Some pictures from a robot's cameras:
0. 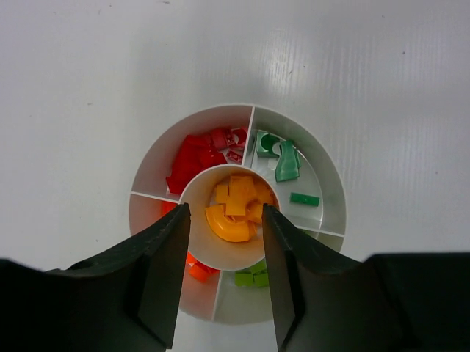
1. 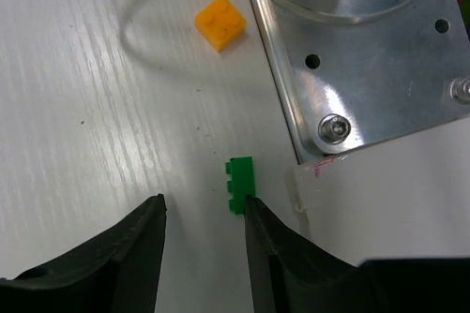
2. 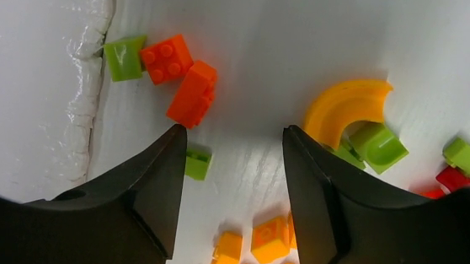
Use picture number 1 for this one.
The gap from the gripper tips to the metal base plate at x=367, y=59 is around 4 in.
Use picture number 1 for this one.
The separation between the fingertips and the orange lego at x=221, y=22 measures 3 in.
